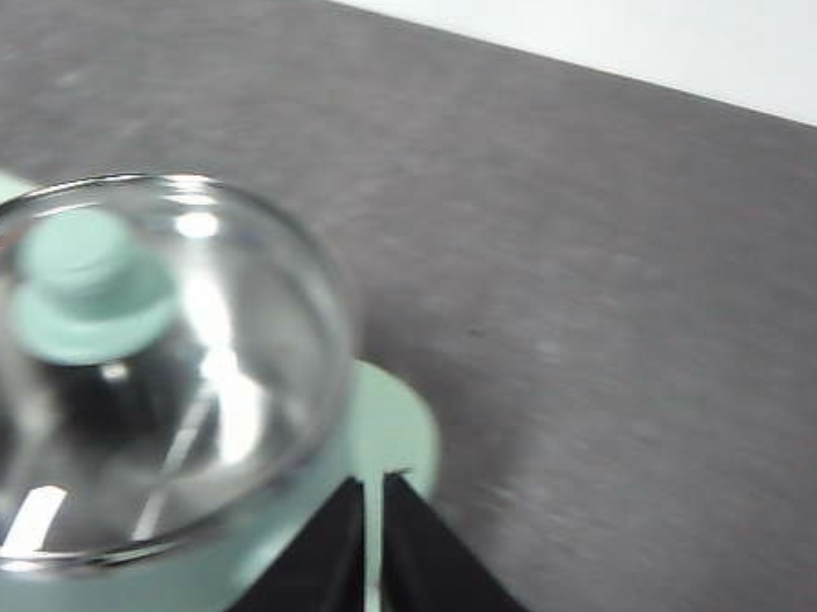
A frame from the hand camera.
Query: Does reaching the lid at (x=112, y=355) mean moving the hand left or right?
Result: Left.
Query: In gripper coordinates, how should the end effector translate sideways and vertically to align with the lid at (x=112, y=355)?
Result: Left: 7.6 cm, down: 2.9 cm.
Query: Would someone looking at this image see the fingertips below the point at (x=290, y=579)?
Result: No.
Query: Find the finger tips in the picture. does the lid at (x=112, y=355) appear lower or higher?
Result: Higher.
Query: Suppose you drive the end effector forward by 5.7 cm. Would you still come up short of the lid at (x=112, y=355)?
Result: Yes.
